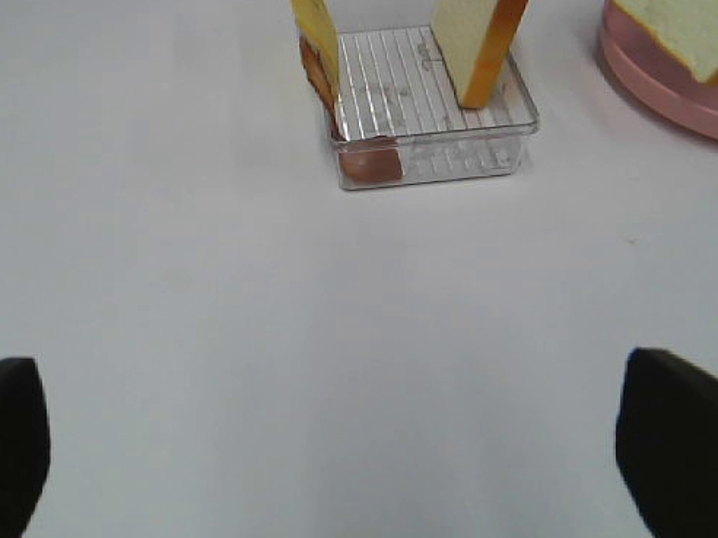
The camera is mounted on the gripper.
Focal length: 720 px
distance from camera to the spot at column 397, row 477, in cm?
~36.6 cm
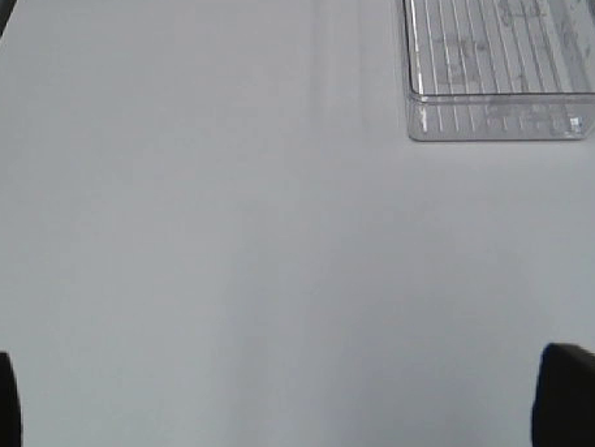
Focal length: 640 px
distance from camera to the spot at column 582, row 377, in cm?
~10.6 cm
